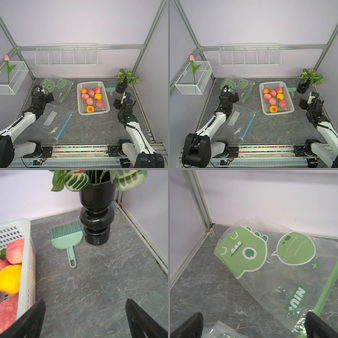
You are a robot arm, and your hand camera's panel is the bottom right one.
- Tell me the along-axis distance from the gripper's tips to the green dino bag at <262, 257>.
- 22.1 cm
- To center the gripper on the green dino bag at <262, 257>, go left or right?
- right
